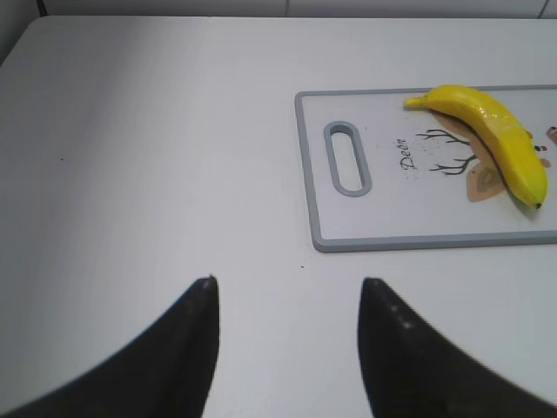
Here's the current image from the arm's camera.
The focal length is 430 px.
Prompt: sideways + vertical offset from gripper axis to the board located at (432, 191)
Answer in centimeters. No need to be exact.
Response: Right 15 centimeters, down 7 centimeters.

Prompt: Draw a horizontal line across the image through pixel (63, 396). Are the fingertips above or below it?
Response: Above.

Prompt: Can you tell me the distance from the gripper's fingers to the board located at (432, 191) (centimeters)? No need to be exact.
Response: Roughly 35 centimeters.

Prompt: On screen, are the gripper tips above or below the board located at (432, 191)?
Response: Below.

